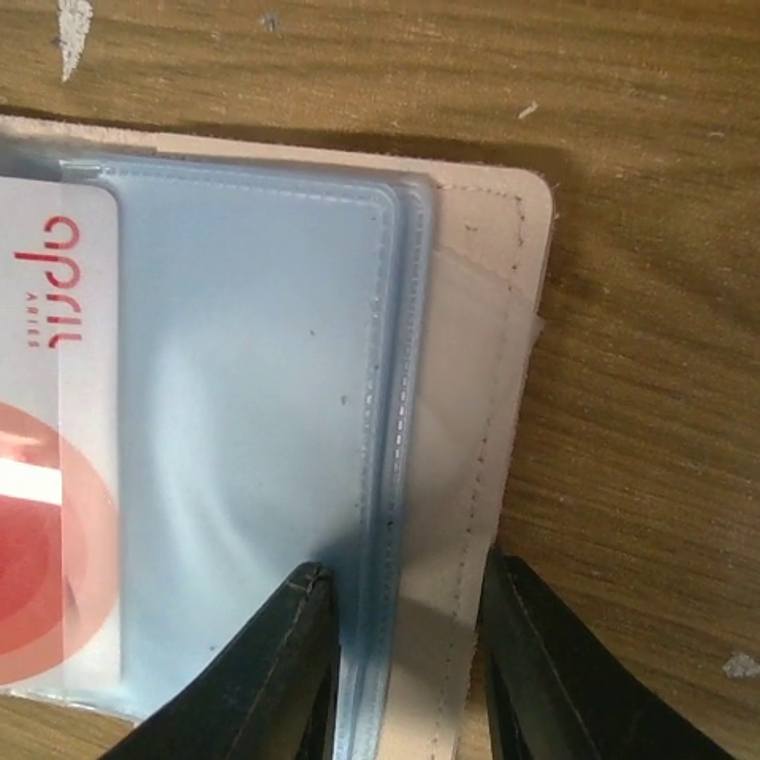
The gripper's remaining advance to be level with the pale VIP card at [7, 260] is 18 mm.
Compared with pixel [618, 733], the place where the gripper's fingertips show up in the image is higher.
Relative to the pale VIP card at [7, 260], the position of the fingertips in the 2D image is lower.
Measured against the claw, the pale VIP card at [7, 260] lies left.
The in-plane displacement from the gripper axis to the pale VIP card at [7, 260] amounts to 60 mm to the left and 48 mm up.
